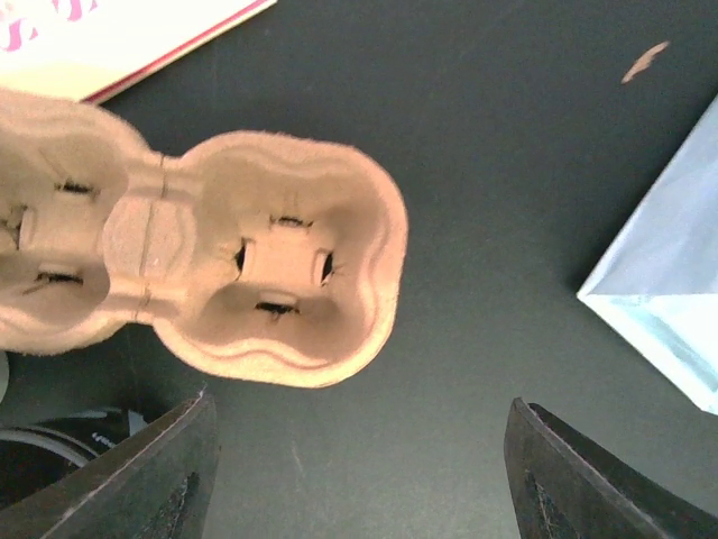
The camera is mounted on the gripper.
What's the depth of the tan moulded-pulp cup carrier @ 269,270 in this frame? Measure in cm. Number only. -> 22.7
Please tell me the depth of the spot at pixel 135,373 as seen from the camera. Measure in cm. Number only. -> 23.3
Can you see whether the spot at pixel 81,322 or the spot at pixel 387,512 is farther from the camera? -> spot at pixel 387,512
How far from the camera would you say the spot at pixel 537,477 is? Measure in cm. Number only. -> 7.9
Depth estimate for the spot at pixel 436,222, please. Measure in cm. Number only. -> 25.5
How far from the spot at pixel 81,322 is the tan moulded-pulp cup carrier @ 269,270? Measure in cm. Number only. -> 8.6
